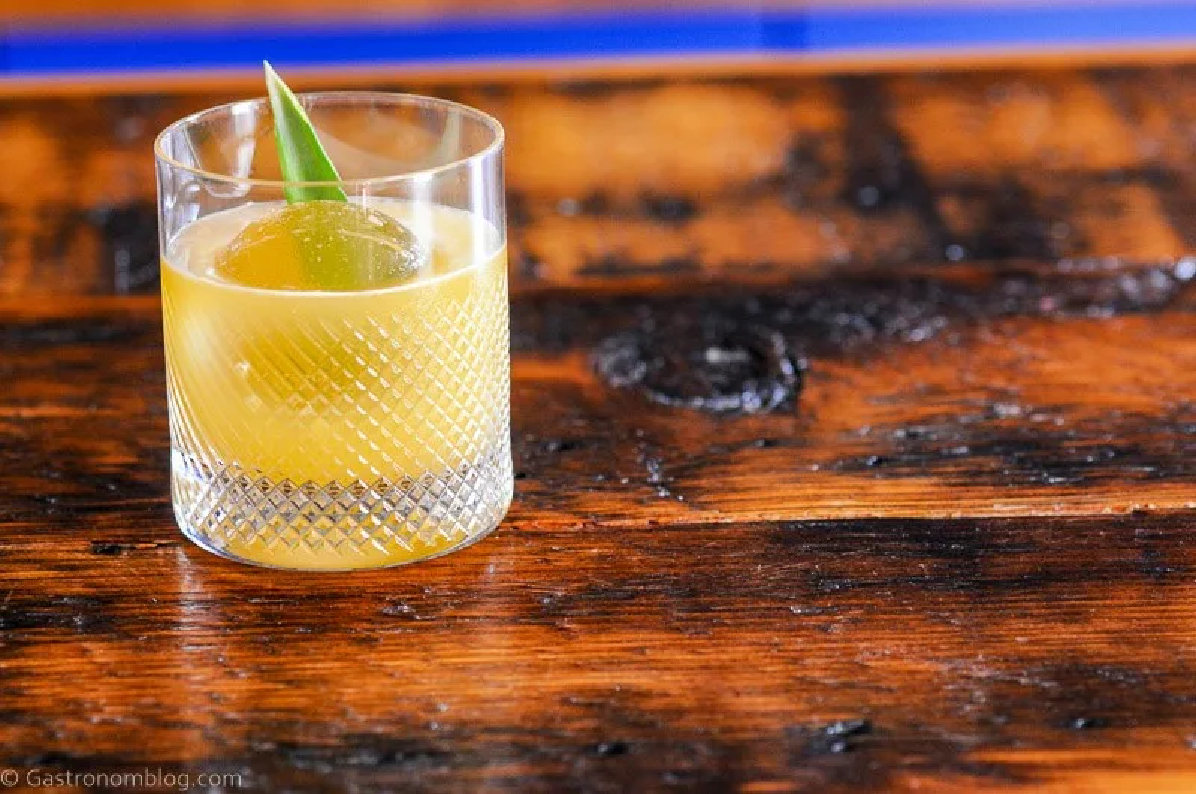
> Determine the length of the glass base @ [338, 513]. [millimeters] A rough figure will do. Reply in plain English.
close to 81 mm
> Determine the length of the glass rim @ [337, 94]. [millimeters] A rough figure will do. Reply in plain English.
close to 88 mm
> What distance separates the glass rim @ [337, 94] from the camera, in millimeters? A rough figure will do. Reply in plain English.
Roughly 657 mm from the viewpoint.
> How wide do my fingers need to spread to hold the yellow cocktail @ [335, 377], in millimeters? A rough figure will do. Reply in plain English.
Somewhere near 82 mm.
